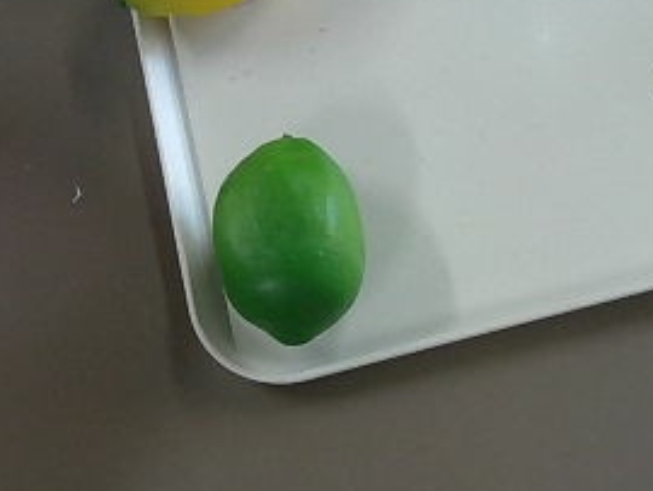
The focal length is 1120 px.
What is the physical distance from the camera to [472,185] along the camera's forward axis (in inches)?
16.35

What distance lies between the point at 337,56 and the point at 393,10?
0.03m

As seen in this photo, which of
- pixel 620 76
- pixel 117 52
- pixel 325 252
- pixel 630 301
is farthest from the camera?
pixel 117 52

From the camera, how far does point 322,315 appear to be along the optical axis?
377mm

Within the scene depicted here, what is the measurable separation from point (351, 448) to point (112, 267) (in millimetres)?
114

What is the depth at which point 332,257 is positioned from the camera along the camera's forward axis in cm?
37.1

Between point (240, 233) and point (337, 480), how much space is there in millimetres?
92

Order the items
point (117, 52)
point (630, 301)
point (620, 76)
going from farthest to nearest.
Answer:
point (117, 52)
point (620, 76)
point (630, 301)

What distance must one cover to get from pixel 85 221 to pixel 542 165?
174 mm

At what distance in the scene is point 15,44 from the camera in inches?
18.31

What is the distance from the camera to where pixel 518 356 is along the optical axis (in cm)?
39.4

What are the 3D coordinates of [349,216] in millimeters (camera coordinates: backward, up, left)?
(-381, 10, -8)

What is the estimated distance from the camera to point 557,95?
16.62 inches

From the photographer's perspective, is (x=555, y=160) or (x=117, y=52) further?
(x=117, y=52)

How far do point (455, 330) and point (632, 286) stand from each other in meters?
0.06

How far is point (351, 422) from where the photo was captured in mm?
395

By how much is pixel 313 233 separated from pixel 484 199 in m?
0.08

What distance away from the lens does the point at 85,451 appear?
40.5 centimetres

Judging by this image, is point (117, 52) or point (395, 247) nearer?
point (395, 247)

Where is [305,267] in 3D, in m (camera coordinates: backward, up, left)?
(-0.369, -0.007, 0.007)

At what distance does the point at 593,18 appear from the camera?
0.43 m

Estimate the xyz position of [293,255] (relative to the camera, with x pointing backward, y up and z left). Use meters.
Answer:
(-0.368, -0.003, 0.011)

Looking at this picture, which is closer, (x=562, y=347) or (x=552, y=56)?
(x=562, y=347)
